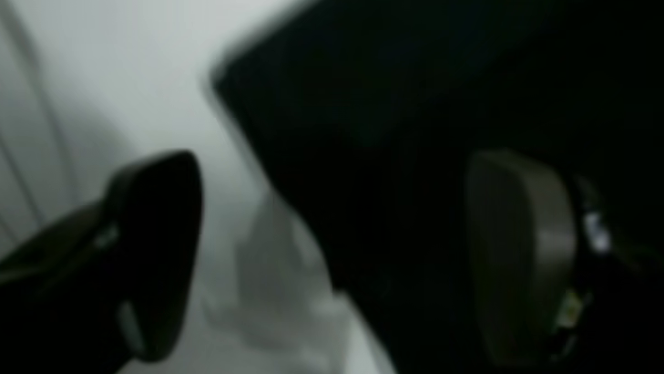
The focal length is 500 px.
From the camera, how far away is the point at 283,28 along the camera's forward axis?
0.19m

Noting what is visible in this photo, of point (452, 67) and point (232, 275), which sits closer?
point (452, 67)

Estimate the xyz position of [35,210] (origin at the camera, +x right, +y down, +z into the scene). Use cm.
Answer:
(-16.4, 1.3, 27.6)

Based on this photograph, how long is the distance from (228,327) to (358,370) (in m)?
0.07

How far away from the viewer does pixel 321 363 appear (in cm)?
26.1

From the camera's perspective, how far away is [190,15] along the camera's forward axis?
0.663ft

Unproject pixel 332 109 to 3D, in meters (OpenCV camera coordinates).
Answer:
(0.001, -0.031, 0.201)

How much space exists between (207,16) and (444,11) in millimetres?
93

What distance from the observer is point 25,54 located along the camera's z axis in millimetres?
235

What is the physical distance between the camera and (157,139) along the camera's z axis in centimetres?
23.2

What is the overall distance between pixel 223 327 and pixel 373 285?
94 millimetres

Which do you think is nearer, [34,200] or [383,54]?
[383,54]

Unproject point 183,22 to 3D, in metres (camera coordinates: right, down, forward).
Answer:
(-0.061, -0.067, 0.204)

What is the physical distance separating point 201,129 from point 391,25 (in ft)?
0.32

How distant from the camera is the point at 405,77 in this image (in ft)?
0.61

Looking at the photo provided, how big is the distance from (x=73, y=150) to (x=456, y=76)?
0.19 m

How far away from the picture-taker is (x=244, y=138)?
0.22 m

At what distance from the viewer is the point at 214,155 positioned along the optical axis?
228mm

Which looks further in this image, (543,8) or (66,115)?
(66,115)

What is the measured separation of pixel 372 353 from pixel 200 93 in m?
0.15

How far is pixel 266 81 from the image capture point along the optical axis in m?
0.20
